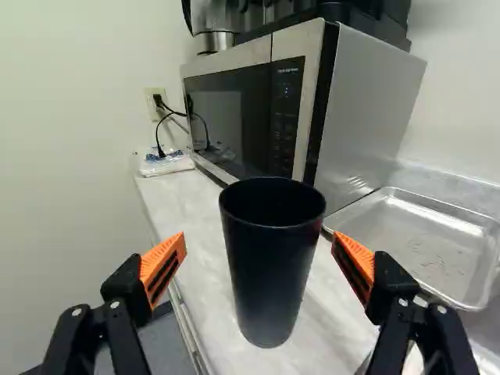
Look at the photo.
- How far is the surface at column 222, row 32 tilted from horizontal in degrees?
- 84 degrees
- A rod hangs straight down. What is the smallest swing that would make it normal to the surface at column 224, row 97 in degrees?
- 90 degrees
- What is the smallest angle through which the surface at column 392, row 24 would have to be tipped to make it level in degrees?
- 82 degrees
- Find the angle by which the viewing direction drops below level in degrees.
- 26 degrees
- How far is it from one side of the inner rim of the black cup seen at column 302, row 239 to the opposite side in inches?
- 3 inches
